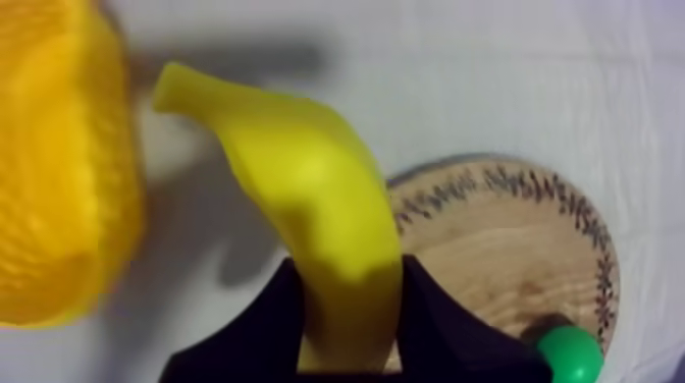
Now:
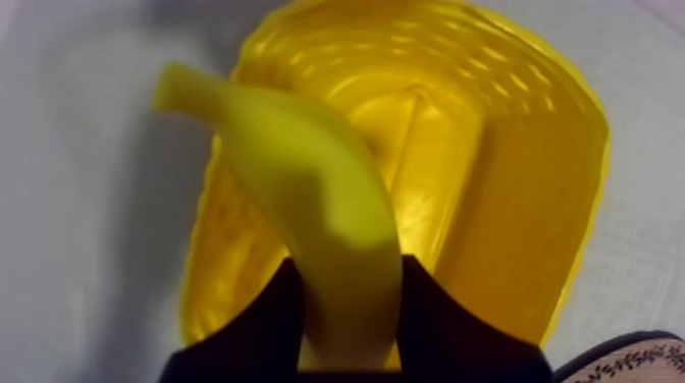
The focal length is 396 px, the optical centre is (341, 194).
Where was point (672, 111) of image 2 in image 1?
out of view
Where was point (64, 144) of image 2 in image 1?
out of view
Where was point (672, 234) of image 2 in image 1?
[398, 44]
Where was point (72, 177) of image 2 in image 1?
out of view
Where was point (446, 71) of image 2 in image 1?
[57, 32]
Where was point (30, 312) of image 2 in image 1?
out of view
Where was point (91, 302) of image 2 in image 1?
out of view
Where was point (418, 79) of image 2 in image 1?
[50, 50]
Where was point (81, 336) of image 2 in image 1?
out of view
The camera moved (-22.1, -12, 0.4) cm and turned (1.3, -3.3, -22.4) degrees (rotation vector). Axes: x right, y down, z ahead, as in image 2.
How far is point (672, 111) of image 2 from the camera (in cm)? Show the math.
Match in image 1: out of view, so can't triangulate
Depth ≈ 26.9 cm
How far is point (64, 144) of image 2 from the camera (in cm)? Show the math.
Match in image 1: out of view, so can't triangulate
Depth ≈ 29.1 cm
